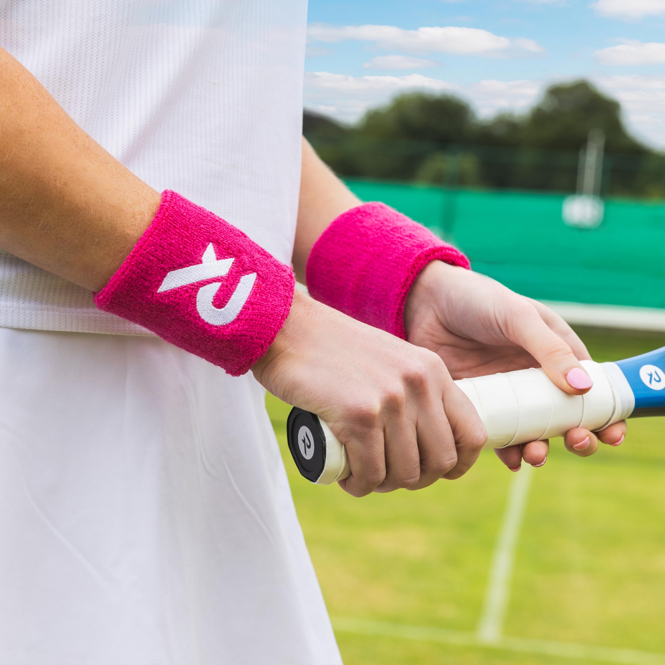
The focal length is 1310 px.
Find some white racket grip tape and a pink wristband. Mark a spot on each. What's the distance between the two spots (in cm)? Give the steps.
White racket grip tape: at (525, 408), depth: about 67.8 cm
Pink wristband: at (202, 286), depth: about 59.4 cm
Difference across the image: about 17.0 cm
Depth difference = 67.8 - 59.4 = 8.4 cm
Straight-line distance = sqrt(difference across the image^2 + depth difference^2) = sqrt(17.0^2 + 8.4^2) = 19.0 cm
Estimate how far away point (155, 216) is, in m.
0.588
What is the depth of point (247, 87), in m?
0.667
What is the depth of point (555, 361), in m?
0.683
